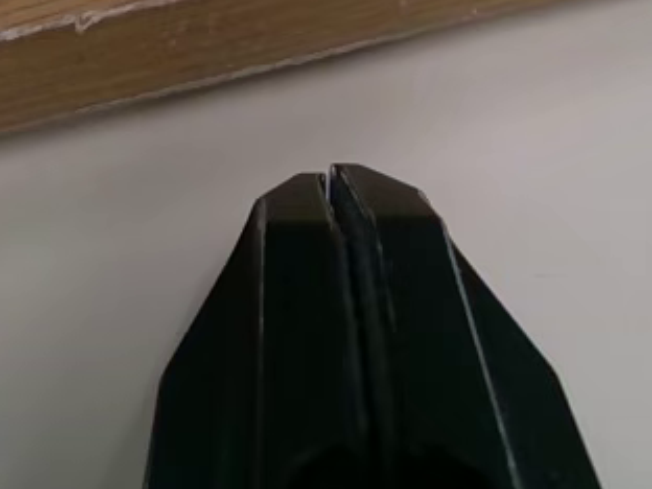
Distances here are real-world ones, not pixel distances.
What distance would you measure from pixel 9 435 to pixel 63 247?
0.026 meters

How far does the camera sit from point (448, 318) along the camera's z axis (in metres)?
0.068

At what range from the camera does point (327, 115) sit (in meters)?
0.128

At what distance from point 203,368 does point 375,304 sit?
0.048ft

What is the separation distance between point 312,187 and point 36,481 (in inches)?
1.87

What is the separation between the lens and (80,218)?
0.373 ft

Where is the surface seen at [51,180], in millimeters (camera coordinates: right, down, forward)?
(-39, -9, 116)

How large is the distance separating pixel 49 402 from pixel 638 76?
108 millimetres

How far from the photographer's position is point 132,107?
0.123 metres

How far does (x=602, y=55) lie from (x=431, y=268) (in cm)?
8.9

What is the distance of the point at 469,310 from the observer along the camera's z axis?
0.230 feet

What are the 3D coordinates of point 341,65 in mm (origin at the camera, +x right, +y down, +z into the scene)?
(3, -29, 134)

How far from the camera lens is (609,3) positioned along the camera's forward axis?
15.0 centimetres

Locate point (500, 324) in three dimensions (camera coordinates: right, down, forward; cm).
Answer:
(1.4, 0.7, 7.1)

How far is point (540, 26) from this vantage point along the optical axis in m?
0.145

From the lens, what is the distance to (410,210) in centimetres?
8.1

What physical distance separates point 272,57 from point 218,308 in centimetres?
5.7

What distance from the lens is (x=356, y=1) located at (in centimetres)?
11.7
